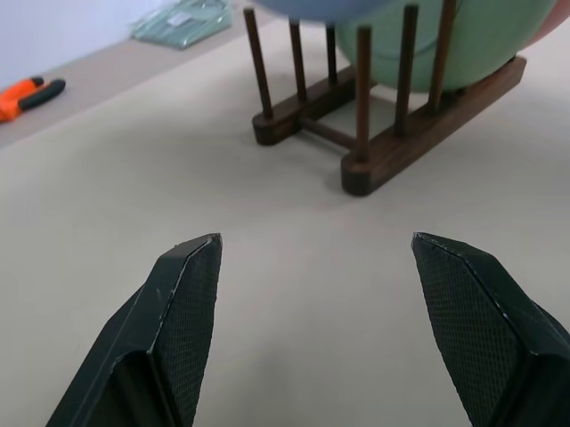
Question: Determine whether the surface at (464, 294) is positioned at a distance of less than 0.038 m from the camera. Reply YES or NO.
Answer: NO

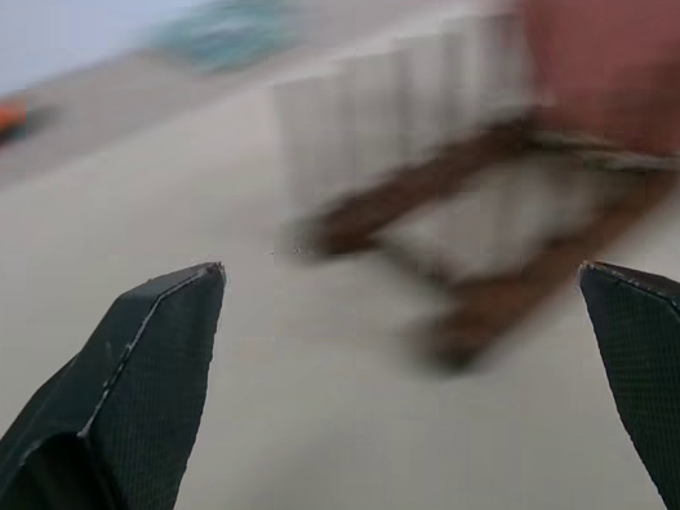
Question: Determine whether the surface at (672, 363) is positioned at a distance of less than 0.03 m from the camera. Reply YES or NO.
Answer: NO

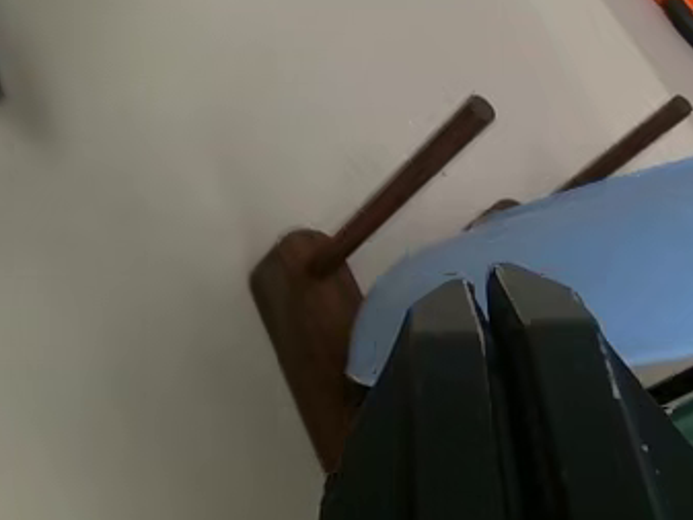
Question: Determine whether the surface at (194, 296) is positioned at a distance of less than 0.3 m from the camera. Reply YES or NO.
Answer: YES

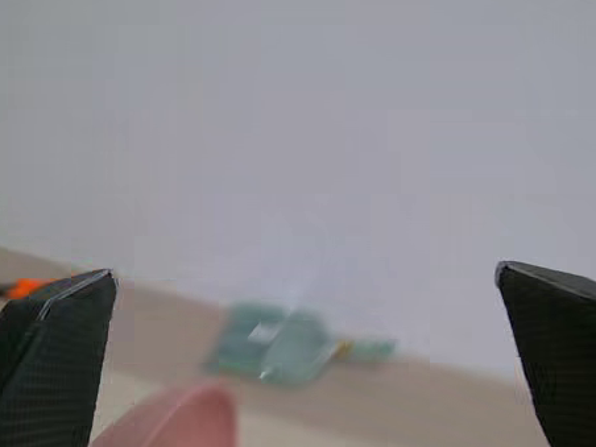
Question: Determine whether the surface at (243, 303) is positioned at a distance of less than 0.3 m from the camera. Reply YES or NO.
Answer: NO

